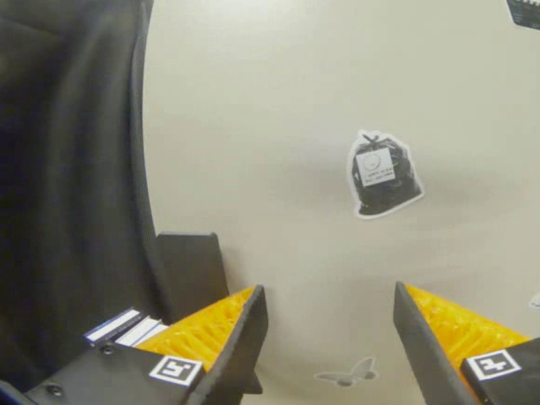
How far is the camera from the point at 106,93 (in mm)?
792

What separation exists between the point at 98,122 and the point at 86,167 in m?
0.154

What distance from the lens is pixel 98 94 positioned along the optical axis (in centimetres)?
77.3

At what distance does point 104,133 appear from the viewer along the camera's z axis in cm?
81.5

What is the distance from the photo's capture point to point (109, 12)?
2.308 ft

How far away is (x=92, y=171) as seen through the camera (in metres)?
0.802

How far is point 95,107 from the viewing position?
2.542 ft

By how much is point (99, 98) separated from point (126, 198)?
1.180ft

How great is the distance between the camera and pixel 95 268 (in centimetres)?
82.1

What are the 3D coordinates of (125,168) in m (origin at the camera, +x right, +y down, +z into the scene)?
(-0.459, -0.104, 0.877)

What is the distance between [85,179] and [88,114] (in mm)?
216

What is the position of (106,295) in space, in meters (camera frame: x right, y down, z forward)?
(-0.542, 0.352, 0.843)

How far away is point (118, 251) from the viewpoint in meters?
0.875
